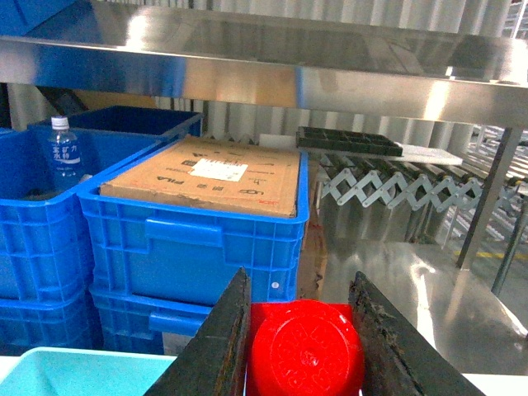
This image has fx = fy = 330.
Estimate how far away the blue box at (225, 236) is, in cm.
48.0
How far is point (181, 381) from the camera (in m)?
0.061
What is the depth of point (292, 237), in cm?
44.2
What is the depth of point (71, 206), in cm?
45.1
